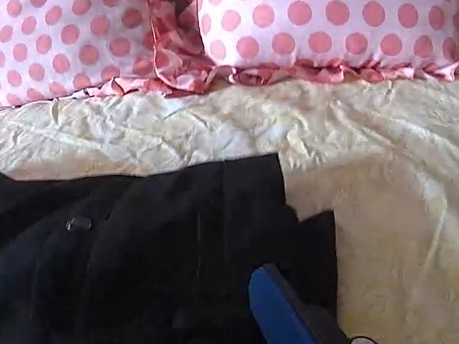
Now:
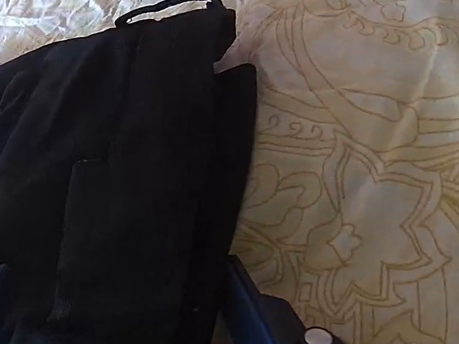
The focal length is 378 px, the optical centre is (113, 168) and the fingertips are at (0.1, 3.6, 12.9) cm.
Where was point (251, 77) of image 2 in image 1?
[330, 221]
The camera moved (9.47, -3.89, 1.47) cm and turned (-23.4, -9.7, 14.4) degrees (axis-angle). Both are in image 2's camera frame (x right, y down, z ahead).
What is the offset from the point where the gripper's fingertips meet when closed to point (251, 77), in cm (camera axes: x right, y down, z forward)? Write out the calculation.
Match in image 1: (330, 221)
Lens distortion: too large to triangulate
Depth by eye ≈ 14.1 cm
Right of the camera ≈ 5.5 cm
Down from the camera ≈ -3.6 cm
From the fingertips = (right, down, depth) − fingertips = (5.5, -3.6, 14.1) − (0.1, 3.6, 12.9) = (5.4, -7.2, 1.2) cm
Would the fingertips close on that exact spot? no
